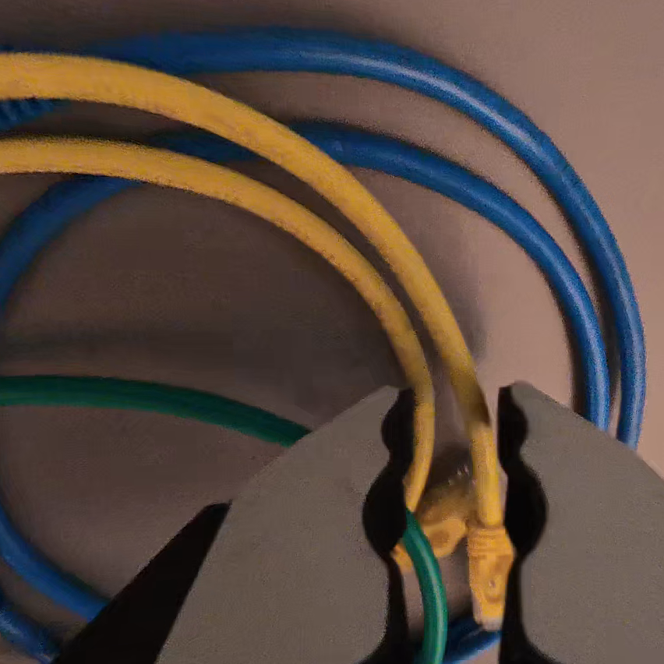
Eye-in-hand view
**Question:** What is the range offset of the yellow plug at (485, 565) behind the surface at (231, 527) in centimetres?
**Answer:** 5.8 cm

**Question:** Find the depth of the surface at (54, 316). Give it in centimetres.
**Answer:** 14.7 cm

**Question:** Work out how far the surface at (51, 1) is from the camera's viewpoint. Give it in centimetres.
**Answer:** 12.7 cm

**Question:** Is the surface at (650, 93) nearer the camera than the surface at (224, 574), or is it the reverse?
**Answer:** The surface at (224, 574)

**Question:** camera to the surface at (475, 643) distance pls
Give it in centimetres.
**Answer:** 17.1 cm

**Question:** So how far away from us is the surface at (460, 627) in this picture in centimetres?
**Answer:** 17.7 cm

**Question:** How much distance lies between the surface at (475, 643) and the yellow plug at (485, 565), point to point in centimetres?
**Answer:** 3.9 cm

